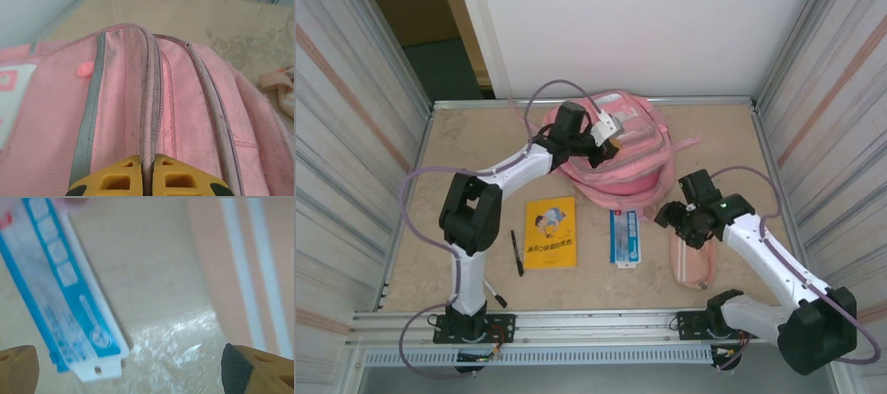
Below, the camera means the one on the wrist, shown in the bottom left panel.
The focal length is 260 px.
### What three-part shift, in the hand's frame, reaches the pencil case at [269, 239]? Tell me briefly.
Shift 7.8 cm to the right, 2.2 cm up and 7.0 cm forward.

### Robot self-check: advance 18 cm in gripper direction; still short of the packet at [62, 292]? (Y/N)
N

### is the packet at [62, 292] left of the jaws
(Y/N)
Y

